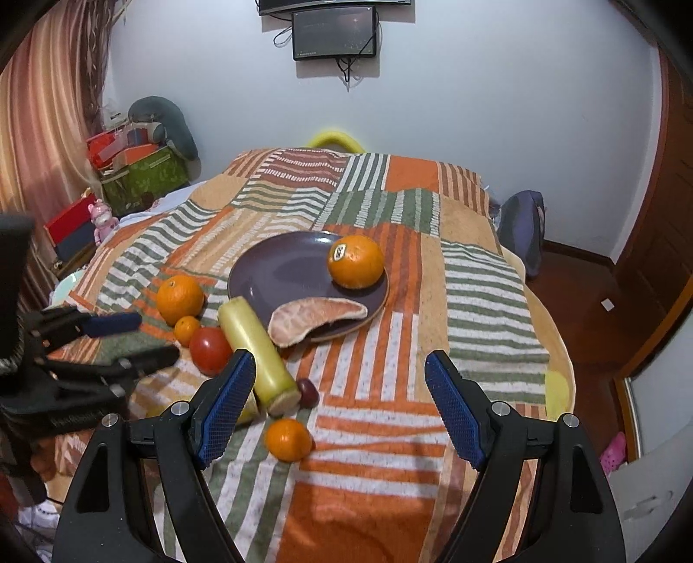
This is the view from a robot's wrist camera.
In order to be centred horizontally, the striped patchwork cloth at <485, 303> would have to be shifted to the left.
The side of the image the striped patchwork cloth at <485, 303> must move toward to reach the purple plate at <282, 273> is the left.
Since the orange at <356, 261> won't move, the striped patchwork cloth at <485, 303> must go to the left in the image to meet it.
